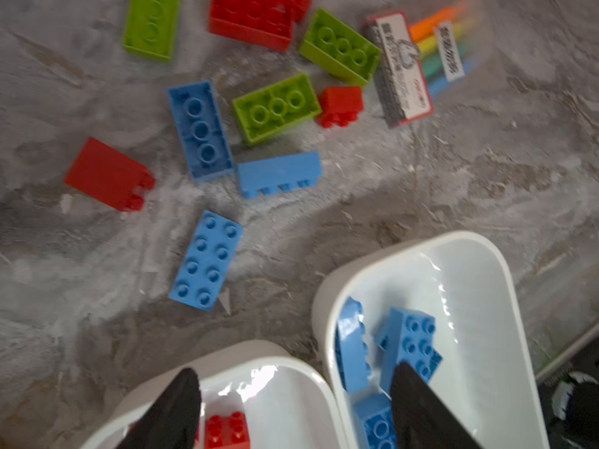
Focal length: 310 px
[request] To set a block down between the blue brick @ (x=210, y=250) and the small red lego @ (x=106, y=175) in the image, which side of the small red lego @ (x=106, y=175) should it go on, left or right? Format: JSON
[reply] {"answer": "right"}
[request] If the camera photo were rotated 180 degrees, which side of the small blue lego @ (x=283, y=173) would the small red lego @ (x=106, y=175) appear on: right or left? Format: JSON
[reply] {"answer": "right"}
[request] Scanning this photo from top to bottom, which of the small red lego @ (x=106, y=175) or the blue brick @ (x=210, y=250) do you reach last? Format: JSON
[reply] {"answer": "the blue brick"}
